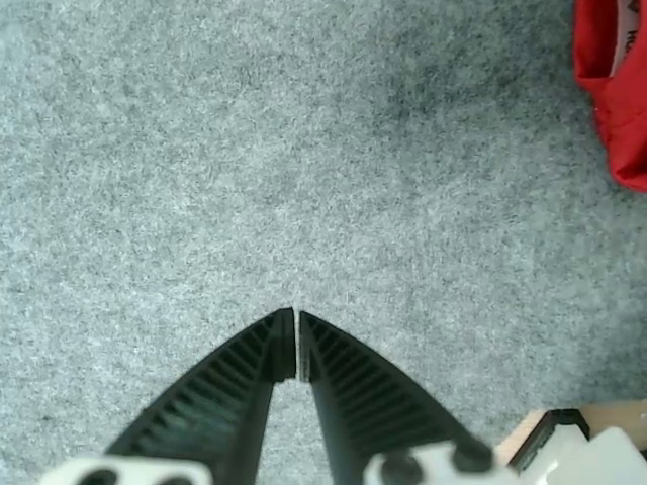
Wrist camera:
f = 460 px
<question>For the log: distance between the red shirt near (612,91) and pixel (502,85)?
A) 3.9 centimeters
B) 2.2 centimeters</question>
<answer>A)</answer>
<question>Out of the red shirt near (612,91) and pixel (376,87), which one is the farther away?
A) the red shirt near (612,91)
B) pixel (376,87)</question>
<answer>B)</answer>
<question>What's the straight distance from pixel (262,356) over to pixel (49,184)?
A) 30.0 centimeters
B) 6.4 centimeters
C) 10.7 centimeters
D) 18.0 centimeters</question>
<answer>D)</answer>
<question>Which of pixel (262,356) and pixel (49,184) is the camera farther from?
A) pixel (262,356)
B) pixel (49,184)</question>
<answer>B)</answer>
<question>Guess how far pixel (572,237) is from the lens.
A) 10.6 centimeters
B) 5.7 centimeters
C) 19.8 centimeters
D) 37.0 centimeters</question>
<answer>C)</answer>
